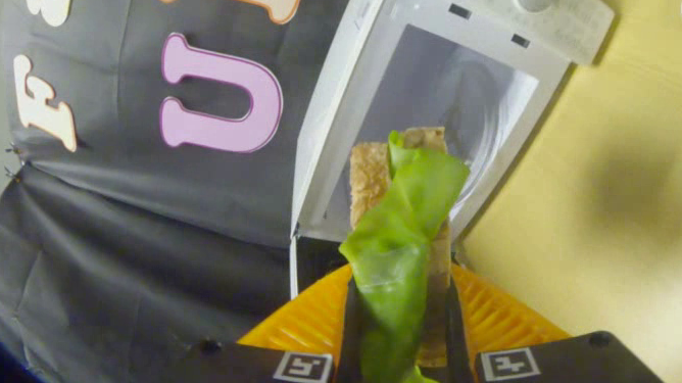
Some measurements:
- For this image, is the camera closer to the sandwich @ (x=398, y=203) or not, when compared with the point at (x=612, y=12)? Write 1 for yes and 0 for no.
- 1
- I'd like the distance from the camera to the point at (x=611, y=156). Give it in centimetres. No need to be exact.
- 25 centimetres
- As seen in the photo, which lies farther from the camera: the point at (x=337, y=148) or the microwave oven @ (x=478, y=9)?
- the point at (x=337, y=148)
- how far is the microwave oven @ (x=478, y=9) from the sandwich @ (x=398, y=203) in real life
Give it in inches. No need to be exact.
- 9 inches
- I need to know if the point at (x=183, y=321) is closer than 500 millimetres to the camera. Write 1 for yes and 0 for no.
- 0
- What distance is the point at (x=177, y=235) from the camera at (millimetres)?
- 812 millimetres
